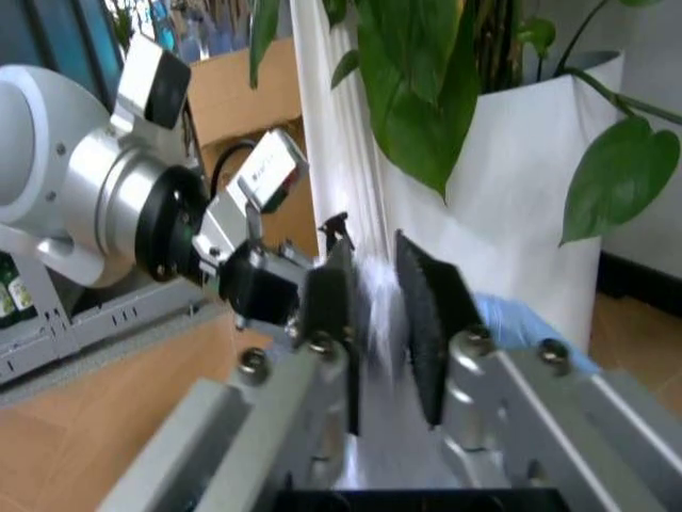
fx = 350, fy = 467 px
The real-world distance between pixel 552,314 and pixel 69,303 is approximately 1.339 m.
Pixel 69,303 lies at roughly 1.112 m from the camera.
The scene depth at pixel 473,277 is 0.510 m.
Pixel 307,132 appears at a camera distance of 0.883 m.
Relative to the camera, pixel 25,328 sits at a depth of 1.110 m.
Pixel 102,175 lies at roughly 0.247 m from the camera.
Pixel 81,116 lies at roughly 0.252 m from the camera.
